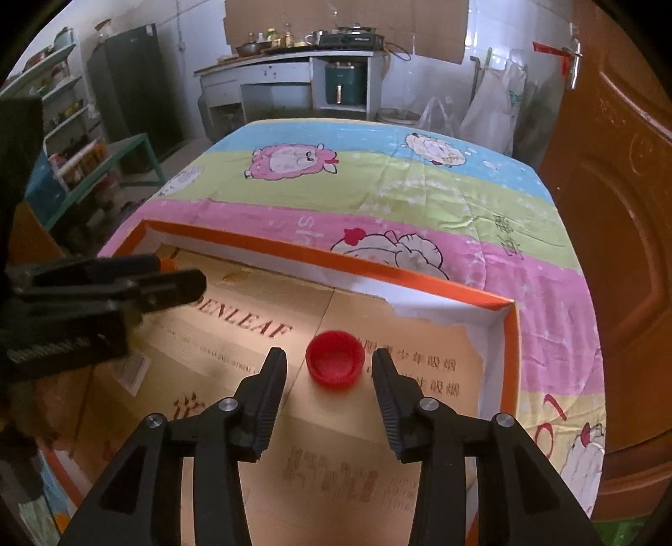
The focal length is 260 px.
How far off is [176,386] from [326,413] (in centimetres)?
9.0

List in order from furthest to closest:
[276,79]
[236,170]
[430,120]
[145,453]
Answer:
[276,79], [430,120], [236,170], [145,453]

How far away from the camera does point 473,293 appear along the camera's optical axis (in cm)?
13.1

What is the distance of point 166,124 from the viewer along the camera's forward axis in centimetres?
178.2

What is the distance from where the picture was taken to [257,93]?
4.421 ft

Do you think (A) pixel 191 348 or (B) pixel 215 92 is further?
(B) pixel 215 92

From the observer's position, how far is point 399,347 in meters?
0.143

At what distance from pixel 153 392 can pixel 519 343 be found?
21.3cm

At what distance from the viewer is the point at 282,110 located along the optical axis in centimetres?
152.4

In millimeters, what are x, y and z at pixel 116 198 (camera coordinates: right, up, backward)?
(-1570, 655, -1322)

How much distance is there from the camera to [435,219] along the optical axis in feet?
0.705

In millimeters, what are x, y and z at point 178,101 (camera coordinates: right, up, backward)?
(-1530, 1864, -1743)

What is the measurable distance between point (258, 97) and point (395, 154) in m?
1.693

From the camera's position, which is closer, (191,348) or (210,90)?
(191,348)

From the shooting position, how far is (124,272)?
13.6 cm

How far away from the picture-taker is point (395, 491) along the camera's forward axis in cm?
9.6

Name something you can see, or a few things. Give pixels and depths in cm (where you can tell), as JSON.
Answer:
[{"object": "orange-rimmed box", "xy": [420, 280], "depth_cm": 13.9}, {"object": "dark fridge", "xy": [126, 93]}, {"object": "red bottle cap", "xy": [334, 364], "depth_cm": 13.6}]

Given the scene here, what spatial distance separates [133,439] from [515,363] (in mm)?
163
